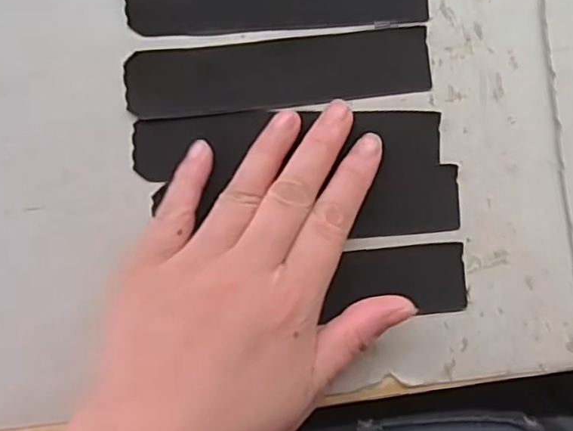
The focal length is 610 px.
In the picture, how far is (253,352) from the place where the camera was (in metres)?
0.240

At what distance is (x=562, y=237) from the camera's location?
0.280 m

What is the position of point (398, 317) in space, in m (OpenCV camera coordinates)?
(0.048, 0.042, 0.253)

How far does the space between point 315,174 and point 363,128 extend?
0.034 m

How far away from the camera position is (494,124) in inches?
11.11

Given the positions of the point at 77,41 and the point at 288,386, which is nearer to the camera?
the point at 288,386

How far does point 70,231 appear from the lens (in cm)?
29.0

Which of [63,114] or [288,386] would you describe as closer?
[288,386]

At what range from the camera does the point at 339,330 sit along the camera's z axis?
0.256 metres

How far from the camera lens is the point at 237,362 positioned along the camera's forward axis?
9.37 inches

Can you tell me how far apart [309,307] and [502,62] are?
15.0 cm

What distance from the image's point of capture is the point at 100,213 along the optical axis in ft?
0.950

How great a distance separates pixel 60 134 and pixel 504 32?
21.5 centimetres

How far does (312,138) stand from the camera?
0.271 metres

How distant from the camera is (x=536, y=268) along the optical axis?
28.0cm

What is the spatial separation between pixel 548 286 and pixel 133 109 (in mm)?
212

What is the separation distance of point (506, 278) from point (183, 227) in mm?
150

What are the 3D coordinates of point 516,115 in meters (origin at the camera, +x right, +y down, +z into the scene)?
(0.113, -0.049, 0.281)

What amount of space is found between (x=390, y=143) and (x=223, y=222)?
85mm

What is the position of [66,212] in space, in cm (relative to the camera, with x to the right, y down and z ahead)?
(-9.6, -0.3, 29.0)

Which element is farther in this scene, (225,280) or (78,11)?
(78,11)
